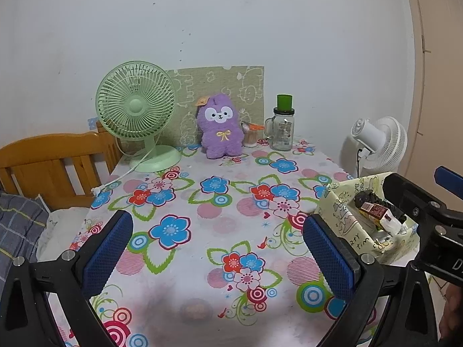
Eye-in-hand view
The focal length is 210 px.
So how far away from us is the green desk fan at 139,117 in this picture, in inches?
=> 19.3 inches.
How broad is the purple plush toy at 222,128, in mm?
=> 125 millimetres.
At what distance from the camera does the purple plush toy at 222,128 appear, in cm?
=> 64.6 centimetres.
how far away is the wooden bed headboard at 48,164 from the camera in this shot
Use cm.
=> 67.4 centimetres.
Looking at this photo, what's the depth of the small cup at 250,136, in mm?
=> 711 millimetres.
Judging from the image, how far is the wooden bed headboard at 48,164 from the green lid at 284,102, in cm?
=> 98.2 centimetres.
